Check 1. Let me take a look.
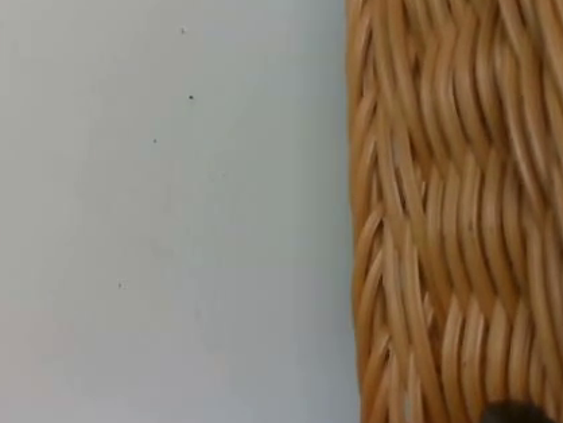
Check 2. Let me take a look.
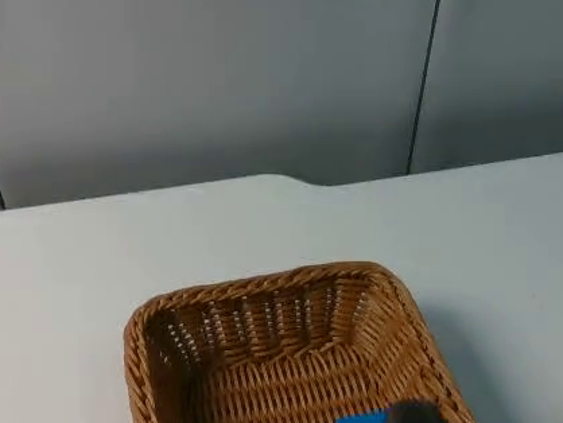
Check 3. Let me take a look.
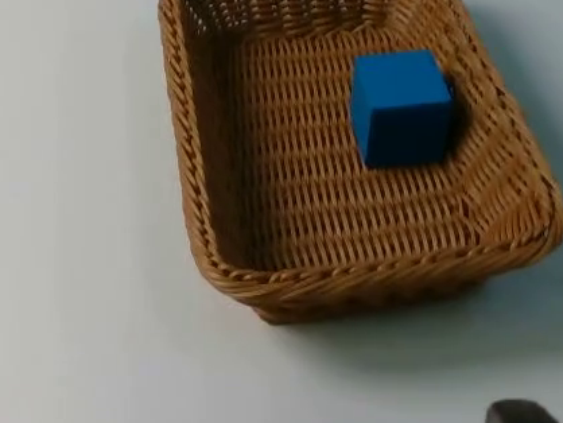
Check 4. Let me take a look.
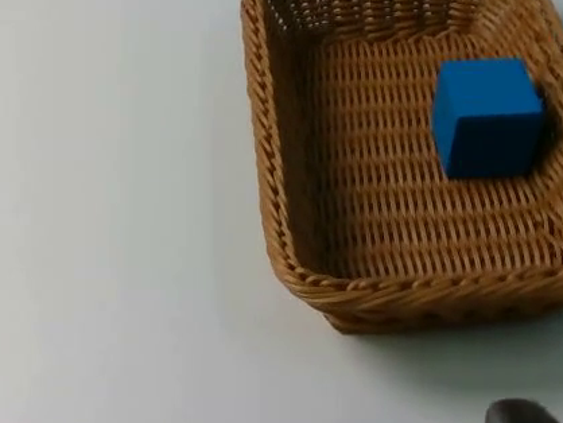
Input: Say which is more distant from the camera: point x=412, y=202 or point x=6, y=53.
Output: Point x=6, y=53, it's more distant.
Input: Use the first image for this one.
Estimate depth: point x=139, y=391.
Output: Looks like 0.284 m.
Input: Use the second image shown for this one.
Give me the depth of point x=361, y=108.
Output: 0.787 m or so.
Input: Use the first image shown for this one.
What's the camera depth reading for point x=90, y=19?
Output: 0.281 m or so.
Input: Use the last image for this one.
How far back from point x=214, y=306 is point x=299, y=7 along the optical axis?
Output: It's 0.126 m deeper.
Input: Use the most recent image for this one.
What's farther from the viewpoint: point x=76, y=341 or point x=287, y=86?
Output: Point x=287, y=86 lies farther out.
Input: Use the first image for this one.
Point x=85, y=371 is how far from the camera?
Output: Approximately 0.274 m.
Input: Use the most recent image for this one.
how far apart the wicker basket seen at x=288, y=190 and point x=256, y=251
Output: It's about 0.057 m.
